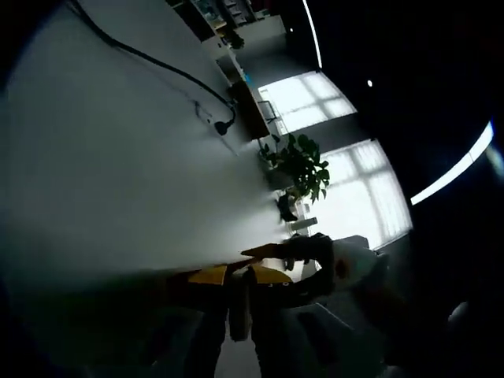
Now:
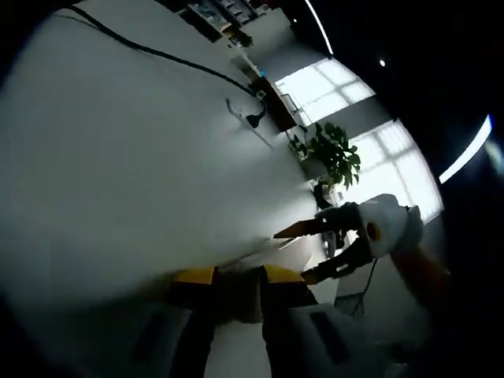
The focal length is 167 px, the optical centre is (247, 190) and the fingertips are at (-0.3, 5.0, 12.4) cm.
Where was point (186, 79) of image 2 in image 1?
[157, 81]
